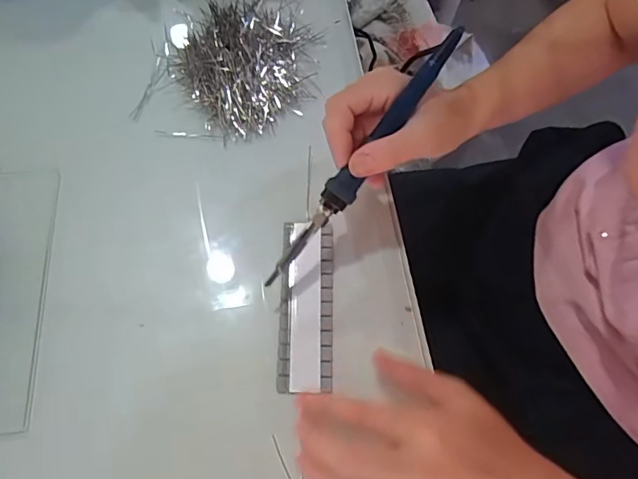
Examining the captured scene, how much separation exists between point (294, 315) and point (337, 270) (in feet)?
0.161

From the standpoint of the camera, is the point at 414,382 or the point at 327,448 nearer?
the point at 327,448

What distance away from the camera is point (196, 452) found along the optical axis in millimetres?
374

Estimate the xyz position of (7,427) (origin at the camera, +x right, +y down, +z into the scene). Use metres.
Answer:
(-0.217, 0.130, 0.340)

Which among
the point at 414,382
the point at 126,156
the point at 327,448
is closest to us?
the point at 327,448

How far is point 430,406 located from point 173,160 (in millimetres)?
277

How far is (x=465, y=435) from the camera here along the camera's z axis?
30.4cm

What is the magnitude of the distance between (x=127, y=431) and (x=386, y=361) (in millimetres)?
198

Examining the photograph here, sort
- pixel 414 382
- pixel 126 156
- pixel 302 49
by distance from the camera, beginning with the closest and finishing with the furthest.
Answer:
pixel 414 382 → pixel 126 156 → pixel 302 49

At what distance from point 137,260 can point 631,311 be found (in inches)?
14.17

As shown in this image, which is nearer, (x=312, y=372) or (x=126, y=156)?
(x=312, y=372)

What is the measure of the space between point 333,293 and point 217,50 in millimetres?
251

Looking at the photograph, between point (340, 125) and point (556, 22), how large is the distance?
22.5 centimetres

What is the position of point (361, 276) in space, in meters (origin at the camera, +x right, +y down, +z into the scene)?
(0.032, 0.027, 0.386)

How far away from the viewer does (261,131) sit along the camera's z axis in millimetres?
430

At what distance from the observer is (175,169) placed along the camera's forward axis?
1.357 ft

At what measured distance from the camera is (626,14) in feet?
1.336

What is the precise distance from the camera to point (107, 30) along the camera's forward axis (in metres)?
0.469

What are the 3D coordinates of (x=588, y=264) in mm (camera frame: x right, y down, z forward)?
(217, 18, 415)

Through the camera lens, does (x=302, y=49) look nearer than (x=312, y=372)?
No

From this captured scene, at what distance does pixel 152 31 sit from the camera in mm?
469

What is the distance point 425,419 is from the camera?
308 millimetres

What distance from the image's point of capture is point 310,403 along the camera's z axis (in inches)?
12.45
